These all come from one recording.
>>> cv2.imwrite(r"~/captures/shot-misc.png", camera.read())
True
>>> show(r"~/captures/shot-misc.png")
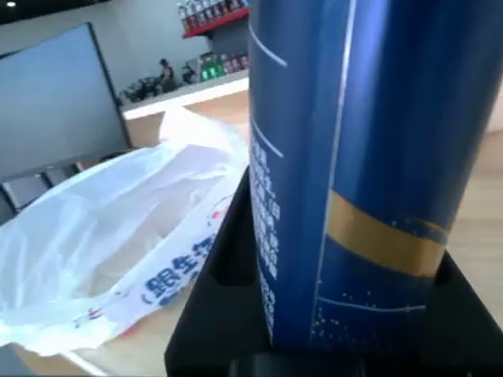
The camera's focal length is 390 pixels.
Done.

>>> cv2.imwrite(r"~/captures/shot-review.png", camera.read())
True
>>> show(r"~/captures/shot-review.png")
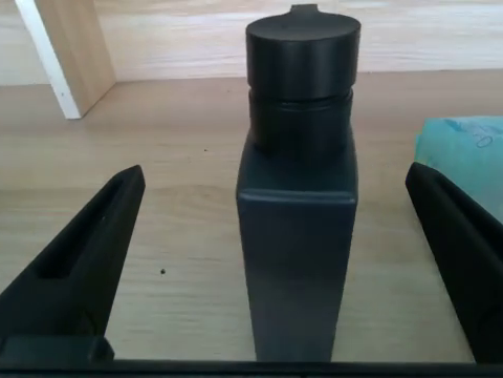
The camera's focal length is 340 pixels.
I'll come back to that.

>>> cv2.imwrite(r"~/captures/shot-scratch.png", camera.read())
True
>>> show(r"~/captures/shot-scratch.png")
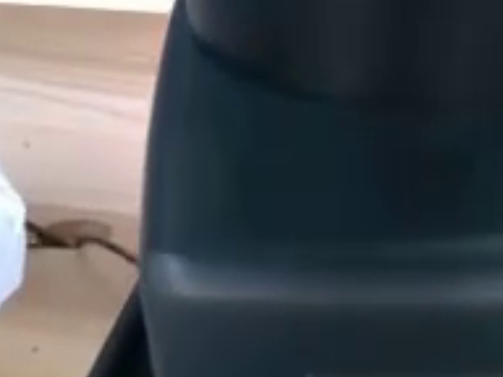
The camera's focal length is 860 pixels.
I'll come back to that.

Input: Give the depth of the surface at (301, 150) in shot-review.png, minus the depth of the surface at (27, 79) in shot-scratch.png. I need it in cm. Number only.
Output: -45.1
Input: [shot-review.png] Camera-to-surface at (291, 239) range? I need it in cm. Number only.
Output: 9.7
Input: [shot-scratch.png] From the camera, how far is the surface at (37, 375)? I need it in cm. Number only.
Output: 39.7
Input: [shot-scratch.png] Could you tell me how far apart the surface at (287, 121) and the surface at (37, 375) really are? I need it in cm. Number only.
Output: 36.2
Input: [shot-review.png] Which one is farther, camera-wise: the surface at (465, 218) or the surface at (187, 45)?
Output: surface at (187, 45)
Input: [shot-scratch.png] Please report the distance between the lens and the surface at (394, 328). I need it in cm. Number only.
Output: 5.4
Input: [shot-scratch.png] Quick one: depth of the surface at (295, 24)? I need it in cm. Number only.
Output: 6.1
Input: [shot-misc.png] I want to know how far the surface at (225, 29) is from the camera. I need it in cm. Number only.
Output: 250.9
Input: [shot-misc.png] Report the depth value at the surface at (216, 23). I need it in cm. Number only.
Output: 233.5
